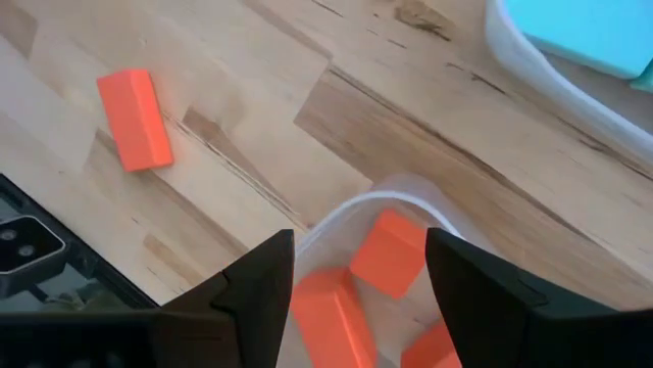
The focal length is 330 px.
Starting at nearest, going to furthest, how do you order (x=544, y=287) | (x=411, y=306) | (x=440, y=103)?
(x=544, y=287) < (x=440, y=103) < (x=411, y=306)

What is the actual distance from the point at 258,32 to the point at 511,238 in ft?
0.59

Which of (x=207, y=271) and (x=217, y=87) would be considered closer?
(x=217, y=87)

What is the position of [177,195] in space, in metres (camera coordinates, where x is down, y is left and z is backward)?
(0.008, 0.108, -0.228)

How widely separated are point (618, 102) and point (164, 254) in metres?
0.28

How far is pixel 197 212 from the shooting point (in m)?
0.23

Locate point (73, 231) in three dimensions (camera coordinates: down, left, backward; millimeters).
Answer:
(38, 208, -263)

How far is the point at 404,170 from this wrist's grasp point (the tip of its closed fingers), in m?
0.08

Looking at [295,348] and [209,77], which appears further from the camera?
[295,348]

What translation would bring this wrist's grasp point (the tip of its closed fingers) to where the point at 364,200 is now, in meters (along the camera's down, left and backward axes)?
(-0.009, -0.008, -0.085)

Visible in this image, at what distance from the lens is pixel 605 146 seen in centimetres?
15.6

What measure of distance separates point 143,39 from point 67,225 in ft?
0.54

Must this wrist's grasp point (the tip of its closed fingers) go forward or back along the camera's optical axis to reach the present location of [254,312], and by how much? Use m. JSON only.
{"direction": "back", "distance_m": 0.042}

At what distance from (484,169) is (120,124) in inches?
8.61

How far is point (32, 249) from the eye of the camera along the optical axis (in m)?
0.24

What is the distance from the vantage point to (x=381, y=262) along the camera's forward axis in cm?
17.2

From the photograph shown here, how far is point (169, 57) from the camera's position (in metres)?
0.21

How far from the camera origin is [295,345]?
9.06 inches

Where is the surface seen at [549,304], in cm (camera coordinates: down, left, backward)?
(2.2, -3.9, -6.0)

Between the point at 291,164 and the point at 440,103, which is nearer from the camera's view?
the point at 440,103

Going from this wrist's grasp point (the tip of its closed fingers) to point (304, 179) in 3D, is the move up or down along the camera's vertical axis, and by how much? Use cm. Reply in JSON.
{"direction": "up", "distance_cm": 2.1}

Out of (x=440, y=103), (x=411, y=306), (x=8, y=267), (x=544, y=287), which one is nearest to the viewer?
(x=544, y=287)

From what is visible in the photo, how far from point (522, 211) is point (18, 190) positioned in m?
0.37

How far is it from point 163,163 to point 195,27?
0.283 feet

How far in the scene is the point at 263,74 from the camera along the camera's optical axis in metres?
0.19

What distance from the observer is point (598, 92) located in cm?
15.1

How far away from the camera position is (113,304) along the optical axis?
264 millimetres
